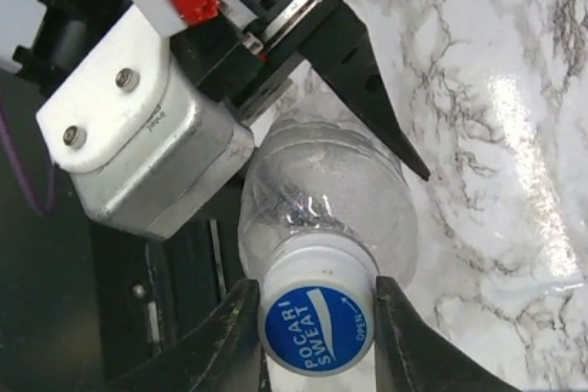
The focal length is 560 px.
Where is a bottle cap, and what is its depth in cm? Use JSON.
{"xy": [321, 277], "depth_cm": 12.8}
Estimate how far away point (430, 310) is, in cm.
43.3
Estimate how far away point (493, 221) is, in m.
0.431
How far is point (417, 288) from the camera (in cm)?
43.9
